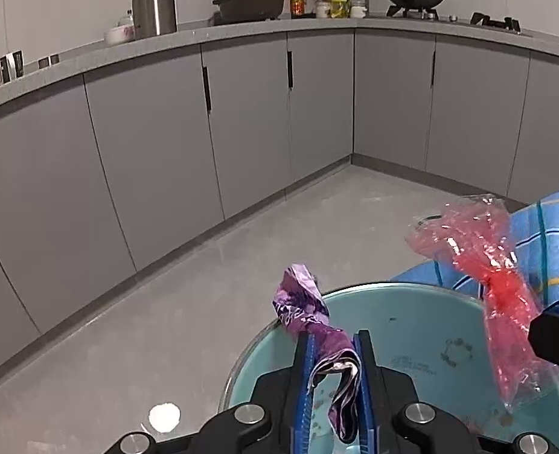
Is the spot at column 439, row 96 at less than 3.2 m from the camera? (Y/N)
Y.
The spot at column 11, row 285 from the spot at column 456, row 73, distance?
Roughly 1.74 m in a straight line.
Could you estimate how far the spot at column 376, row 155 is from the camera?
Its depth is about 1.80 m.
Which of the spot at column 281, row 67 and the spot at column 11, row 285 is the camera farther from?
The spot at column 281, row 67, by depth.
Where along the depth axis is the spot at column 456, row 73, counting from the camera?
The camera is 1.32 m from the spot at column 456, row 73.
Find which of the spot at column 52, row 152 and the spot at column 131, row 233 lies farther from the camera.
The farther one is the spot at column 131, row 233.
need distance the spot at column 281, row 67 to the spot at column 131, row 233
roughly 0.81 m
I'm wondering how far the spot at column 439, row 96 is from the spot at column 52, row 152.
Just about 1.44 m.
